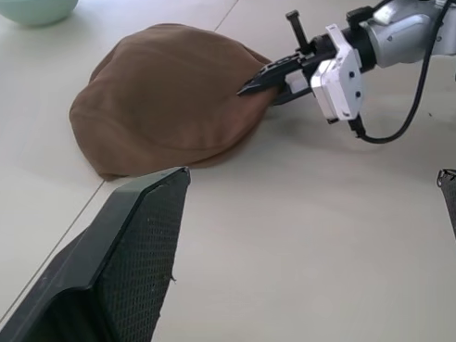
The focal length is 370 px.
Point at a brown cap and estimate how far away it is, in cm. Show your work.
Position in the image: (158, 108)
Edge pixels: (70, 111), (240, 86)
Size in pixels = √((240 − 70)² + (111 − 86)²) = 172 px
Real size ≈ 17.1 cm
Depth = focal length × real size ÷ size in pixels = 370 × 17.1 ÷ 172 = 36.8 cm
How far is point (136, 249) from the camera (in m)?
0.069
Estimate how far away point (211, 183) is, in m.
0.359
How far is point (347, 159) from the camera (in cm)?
37.2
